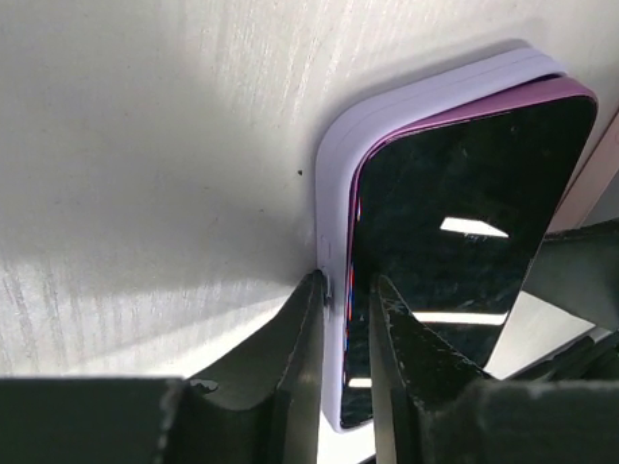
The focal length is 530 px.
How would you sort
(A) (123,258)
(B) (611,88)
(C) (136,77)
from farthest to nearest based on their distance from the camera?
(B) (611,88)
(A) (123,258)
(C) (136,77)

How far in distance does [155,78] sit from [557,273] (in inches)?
6.56

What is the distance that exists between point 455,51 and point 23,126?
89 millimetres

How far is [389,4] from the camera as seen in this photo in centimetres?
10.1

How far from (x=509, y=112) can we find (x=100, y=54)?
0.084 m

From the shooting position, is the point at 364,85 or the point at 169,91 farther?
the point at 364,85

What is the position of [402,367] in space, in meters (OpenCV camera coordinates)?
(0.015, 0.021, 0.082)

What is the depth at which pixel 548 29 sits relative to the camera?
13.3cm

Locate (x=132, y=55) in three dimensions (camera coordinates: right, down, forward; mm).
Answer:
(-27, -27, 82)

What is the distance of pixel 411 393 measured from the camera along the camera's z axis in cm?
6.8

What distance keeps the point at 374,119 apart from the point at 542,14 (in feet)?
0.188

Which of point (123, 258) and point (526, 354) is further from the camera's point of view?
point (526, 354)

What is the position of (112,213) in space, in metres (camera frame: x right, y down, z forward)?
(-0.036, -0.003, 0.099)

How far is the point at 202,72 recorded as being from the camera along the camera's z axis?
0.090 metres

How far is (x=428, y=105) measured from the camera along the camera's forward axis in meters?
0.113

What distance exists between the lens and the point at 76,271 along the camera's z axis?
10.3cm

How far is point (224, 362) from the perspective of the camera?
3.48 inches

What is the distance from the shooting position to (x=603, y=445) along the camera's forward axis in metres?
0.030

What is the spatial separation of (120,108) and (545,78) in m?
0.097

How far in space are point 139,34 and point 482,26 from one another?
0.078m

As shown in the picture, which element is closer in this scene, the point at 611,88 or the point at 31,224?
the point at 31,224

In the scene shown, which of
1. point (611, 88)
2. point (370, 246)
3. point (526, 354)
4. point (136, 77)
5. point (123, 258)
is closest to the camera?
point (136, 77)

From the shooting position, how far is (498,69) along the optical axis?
0.122 metres
